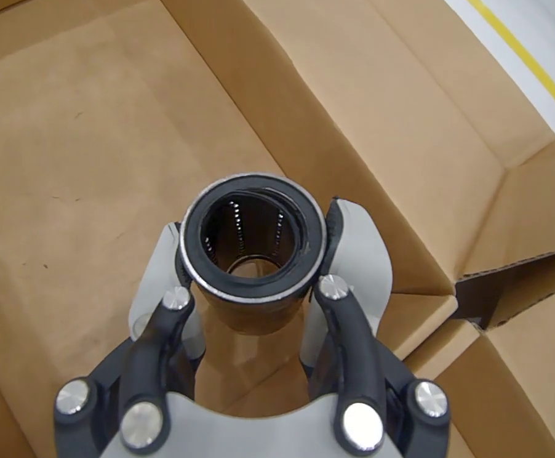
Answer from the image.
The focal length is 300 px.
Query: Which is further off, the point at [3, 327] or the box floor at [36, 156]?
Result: The box floor at [36, 156] lies farther out.
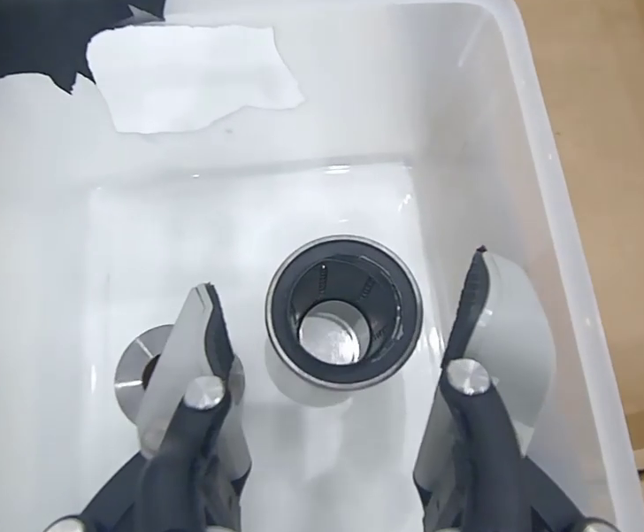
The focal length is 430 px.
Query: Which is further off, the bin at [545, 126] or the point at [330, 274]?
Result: The point at [330, 274] lies farther out.
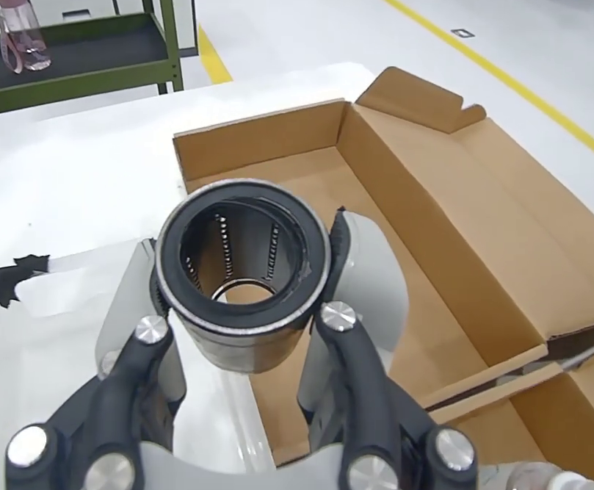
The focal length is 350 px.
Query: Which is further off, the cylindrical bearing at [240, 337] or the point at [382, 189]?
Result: The point at [382, 189] lies farther out.
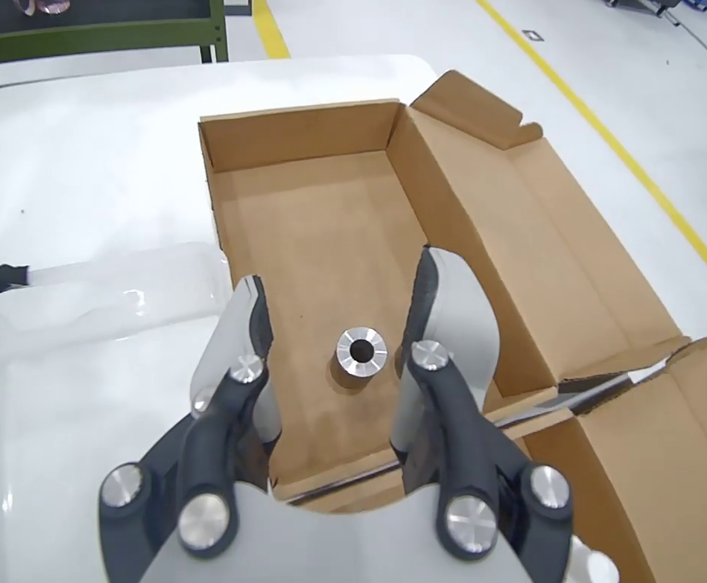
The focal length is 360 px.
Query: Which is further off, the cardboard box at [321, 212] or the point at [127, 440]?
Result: The cardboard box at [321, 212] lies farther out.
